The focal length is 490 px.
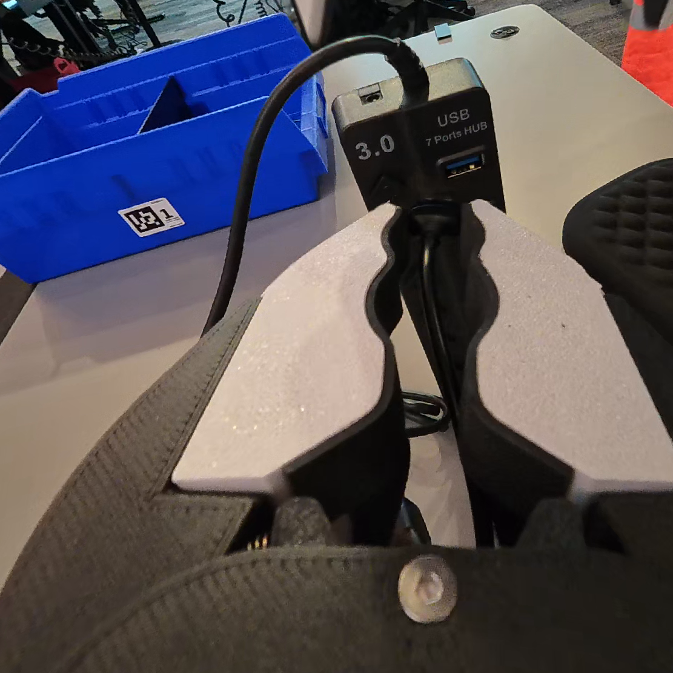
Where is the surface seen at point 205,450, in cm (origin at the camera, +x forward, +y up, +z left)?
(7.5, -1.4, 1.6)

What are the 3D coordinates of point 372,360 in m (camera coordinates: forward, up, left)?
(0.082, -0.003, -0.007)

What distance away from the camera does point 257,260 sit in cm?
39.6

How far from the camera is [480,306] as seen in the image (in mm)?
94

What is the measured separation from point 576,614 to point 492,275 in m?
0.059

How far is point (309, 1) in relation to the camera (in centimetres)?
9.3

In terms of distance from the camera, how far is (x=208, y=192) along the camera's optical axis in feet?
1.336

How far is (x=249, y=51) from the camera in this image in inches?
19.40

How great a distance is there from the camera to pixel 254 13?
3465 millimetres

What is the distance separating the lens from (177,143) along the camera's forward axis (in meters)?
0.365

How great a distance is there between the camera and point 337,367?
82 millimetres

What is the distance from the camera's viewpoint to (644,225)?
0.842ft

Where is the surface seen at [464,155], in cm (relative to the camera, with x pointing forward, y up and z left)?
(13.9, 5.6, -4.0)

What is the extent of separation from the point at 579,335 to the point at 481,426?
2.6 cm

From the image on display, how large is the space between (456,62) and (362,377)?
11.1 cm
